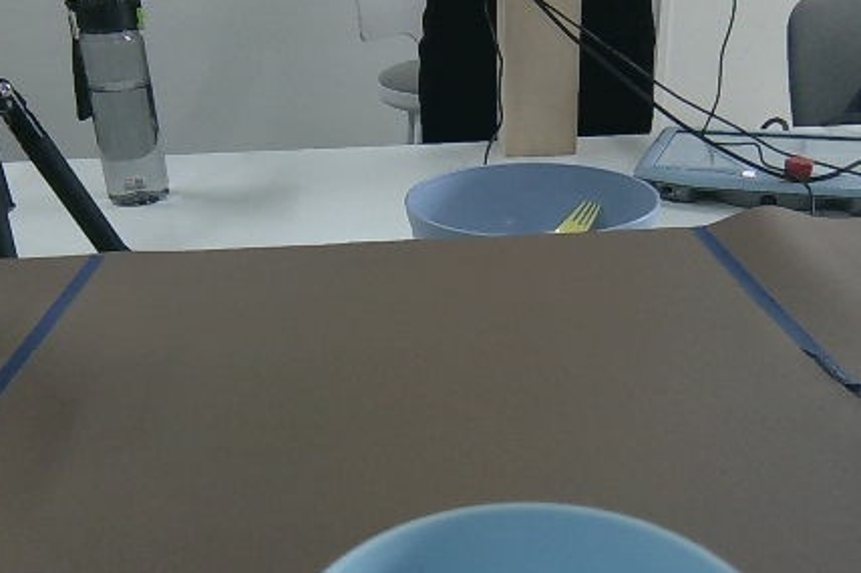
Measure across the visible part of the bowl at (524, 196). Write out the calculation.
True span ≈ 19.4 cm
Edge pixels: (407, 205), (656, 191)
Apparent span = √((656 − 407)² + (205 − 191)²) = 249 px
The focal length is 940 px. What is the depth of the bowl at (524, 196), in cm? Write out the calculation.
Distance = focal length × true span / apparent span = 940 × 19.4 / 249 = 73.2 cm
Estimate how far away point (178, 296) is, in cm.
54.9
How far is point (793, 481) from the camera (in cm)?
37.0
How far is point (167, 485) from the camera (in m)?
0.377
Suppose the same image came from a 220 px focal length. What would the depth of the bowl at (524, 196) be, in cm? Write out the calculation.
Distance = focal length × true span / apparent span = 220 × 19.4 / 249 = 17.1 cm
